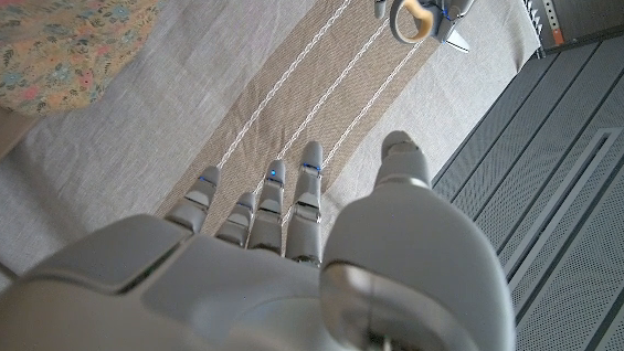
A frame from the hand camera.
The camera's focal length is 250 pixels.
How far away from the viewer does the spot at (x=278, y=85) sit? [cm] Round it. 63
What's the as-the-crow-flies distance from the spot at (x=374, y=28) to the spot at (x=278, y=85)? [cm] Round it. 31
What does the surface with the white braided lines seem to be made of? It seems to be made of woven fabric.
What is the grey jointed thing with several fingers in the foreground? A robot hand
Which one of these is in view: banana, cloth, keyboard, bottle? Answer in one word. Cloth
